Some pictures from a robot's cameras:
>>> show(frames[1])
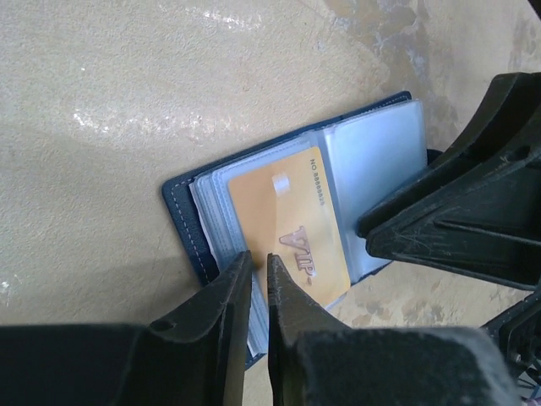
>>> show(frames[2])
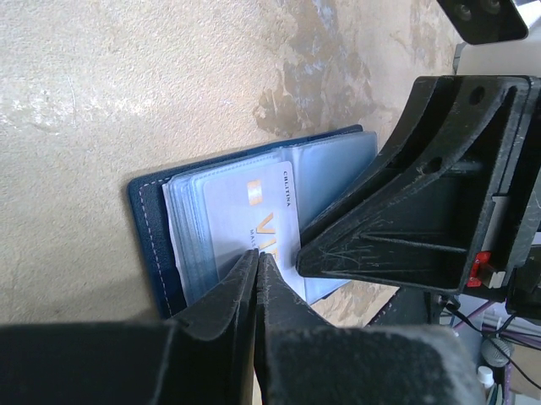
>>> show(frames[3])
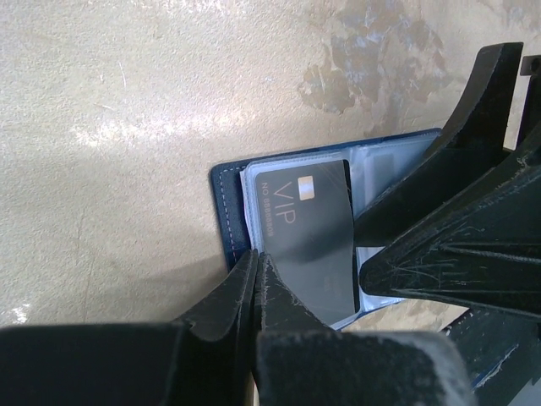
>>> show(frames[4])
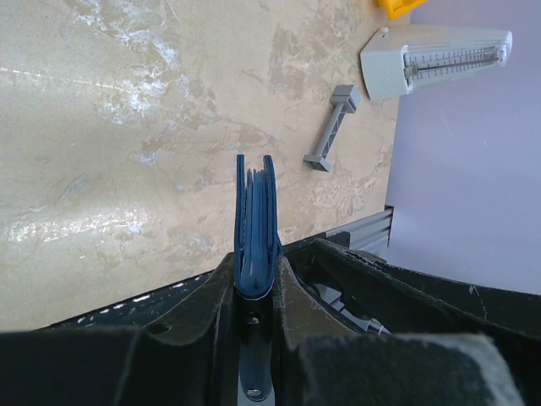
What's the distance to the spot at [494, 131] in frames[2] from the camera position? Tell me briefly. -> The camera is 0.134m from the spot at [494, 131] in frames[2].
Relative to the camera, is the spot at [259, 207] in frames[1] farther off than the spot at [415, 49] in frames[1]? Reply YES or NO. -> NO
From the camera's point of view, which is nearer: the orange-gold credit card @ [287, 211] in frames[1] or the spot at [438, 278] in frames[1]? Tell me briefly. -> That would be the orange-gold credit card @ [287, 211] in frames[1].
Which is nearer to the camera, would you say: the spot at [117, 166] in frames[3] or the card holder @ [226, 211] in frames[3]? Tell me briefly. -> Pretty sure it's the spot at [117, 166] in frames[3].
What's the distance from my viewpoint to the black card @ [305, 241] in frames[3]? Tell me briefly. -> Close to 0.162m.
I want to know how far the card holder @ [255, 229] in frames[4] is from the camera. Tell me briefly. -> 0.119m from the camera.
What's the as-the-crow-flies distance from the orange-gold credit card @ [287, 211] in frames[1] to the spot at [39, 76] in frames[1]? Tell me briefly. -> Straight line: 0.112m.
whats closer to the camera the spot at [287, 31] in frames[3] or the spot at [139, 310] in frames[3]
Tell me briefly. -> The spot at [139, 310] in frames[3] sits closer.
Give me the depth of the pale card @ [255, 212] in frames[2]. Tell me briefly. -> I'd estimate 0.150m.
